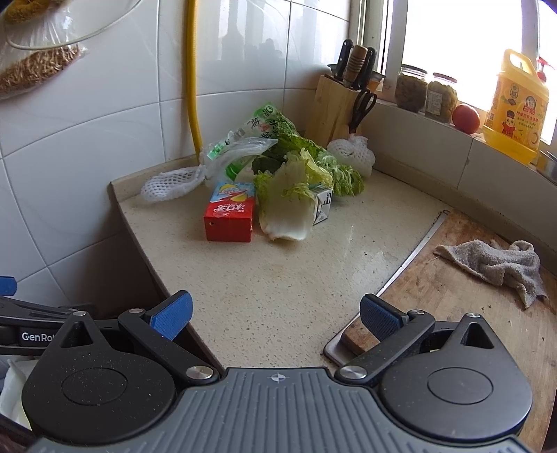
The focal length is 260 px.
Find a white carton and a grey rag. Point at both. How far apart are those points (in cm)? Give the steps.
White carton: pixel (322, 208), depth ≈ 39.0 cm
Grey rag: pixel (497, 265), depth ≈ 27.2 cm
Offset across the image ≈ 25.4 cm
Depth offset = 39.0 - 27.2 = 11.8 cm
Distance = sqrt(offset across the image^2 + depth offset^2) = sqrt(25.4^2 + 11.8^2) = 28.0 cm
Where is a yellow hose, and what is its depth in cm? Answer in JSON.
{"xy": [194, 76], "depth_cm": 40.6}
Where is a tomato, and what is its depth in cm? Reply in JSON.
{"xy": [467, 118], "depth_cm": 41.5}
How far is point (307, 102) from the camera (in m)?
0.65
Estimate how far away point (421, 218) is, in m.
0.44
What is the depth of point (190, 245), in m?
0.34
